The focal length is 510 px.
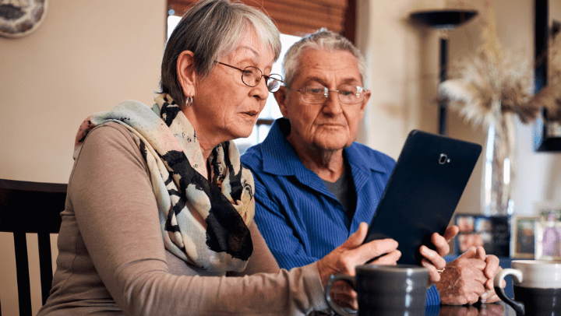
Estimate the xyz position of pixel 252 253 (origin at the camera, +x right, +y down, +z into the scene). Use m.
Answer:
(-0.07, 0.23, 1.24)

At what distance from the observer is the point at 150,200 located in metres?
0.89

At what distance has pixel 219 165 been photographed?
1.28 metres

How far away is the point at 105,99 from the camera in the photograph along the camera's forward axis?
7.26 ft

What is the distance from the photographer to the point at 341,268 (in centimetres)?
78

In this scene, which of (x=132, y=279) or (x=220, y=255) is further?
(x=220, y=255)

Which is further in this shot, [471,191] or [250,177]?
[471,191]

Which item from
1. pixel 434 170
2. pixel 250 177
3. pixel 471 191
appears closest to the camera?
pixel 434 170

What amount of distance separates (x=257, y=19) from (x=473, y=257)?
79 cm

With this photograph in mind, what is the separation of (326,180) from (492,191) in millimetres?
1585

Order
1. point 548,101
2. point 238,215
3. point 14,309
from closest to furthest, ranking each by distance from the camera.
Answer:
point 238,215 → point 14,309 → point 548,101

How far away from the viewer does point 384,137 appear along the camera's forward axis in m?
3.26

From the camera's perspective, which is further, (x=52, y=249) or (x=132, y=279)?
(x=52, y=249)

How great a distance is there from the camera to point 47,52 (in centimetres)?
207

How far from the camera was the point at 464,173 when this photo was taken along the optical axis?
1068mm

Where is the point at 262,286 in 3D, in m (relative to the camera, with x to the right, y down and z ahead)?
(-0.03, 0.19, 0.77)

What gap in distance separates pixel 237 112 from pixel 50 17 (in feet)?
4.28

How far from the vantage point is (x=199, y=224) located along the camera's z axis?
3.55ft

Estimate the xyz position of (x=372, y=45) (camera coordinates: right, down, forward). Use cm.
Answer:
(58, -71, 321)

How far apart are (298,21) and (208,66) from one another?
1.87 meters

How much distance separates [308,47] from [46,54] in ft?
3.72

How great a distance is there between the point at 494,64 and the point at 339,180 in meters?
1.69

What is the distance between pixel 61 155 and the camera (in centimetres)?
211
